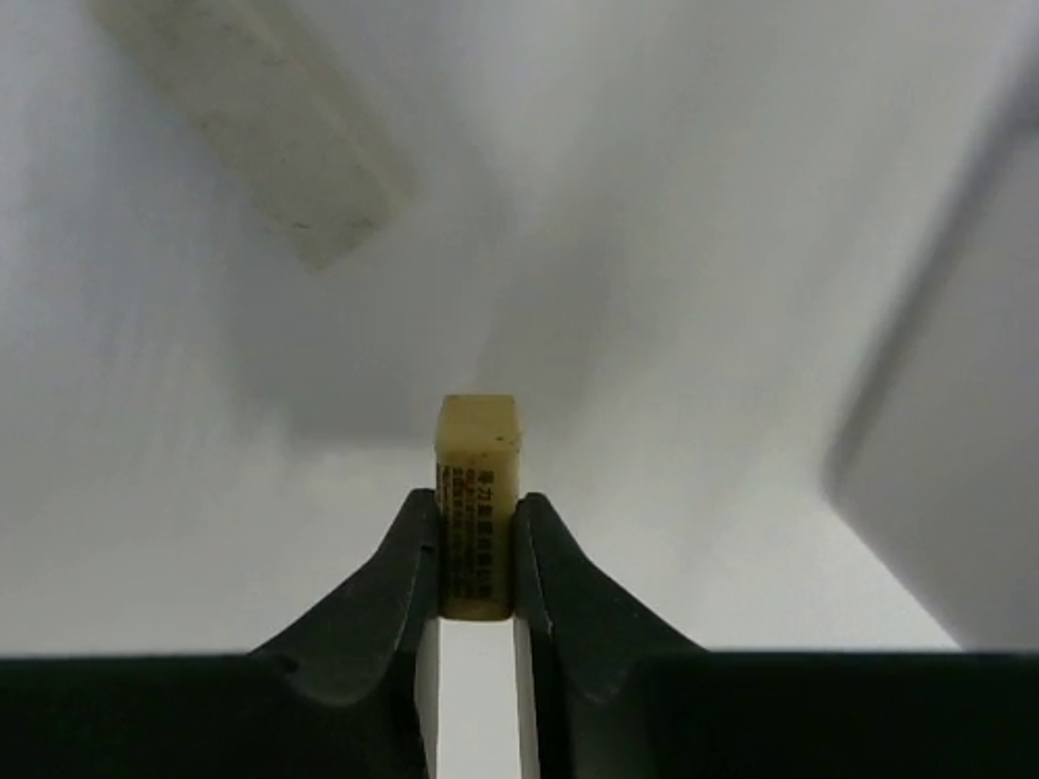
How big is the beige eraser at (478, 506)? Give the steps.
Actual span ≈ 3.8 cm
Endpoints: (478, 395), (478, 620)
Span in the image = 620 - 395 = 225 px
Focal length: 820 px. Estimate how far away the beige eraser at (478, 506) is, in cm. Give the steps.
Depth = focal length × actual span / span in the image = 820 × 3.8 / 225 = 13.8 cm
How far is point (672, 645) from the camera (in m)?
0.080
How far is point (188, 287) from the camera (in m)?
0.146
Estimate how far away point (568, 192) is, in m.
0.151
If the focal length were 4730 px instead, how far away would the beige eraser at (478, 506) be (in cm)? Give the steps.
Depth = focal length × actual span / span in the image = 4730 × 3.8 / 225 = 79.9 cm
